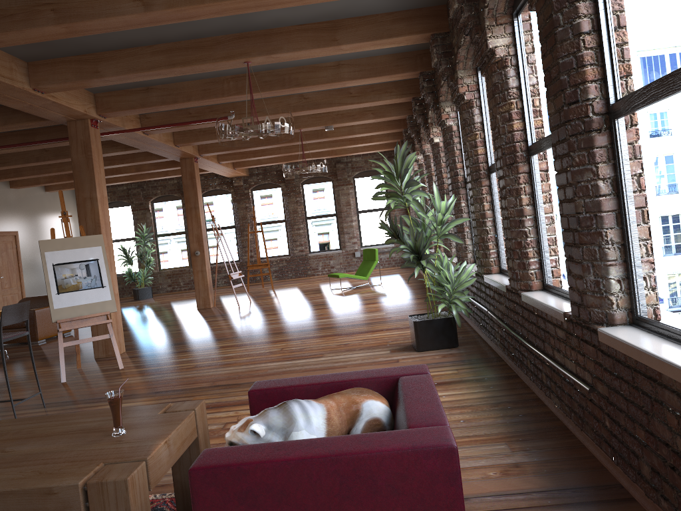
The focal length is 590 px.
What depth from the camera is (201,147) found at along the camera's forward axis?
11959 millimetres

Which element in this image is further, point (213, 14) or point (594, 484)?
point (213, 14)

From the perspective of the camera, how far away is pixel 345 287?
12.9m

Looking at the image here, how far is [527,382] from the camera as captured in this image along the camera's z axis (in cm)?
434

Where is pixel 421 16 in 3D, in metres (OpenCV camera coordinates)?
(0.80, -2.10, 5.86)

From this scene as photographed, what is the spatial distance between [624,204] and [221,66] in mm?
4527

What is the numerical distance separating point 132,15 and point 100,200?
12.1 feet

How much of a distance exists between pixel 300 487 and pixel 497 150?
130 inches

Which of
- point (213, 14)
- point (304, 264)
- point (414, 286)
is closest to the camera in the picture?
point (213, 14)

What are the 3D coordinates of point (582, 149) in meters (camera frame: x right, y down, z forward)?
(1.18, -0.38, 2.86)

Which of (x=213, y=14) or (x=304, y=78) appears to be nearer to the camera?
(x=213, y=14)

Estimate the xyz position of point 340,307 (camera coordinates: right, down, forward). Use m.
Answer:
(-0.01, 1.32, 9.76)

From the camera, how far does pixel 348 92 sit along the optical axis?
29.0 ft

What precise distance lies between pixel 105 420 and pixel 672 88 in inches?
109

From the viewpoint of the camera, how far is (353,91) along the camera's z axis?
8.84 metres

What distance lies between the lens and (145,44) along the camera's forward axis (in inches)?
236

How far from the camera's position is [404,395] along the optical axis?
240cm

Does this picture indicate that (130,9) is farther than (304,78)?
No

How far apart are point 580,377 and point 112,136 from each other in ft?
25.3

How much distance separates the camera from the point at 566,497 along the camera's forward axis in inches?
103

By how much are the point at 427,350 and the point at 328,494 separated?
13.4ft

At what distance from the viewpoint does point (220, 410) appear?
15.1 ft

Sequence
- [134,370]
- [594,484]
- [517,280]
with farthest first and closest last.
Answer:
[134,370], [517,280], [594,484]
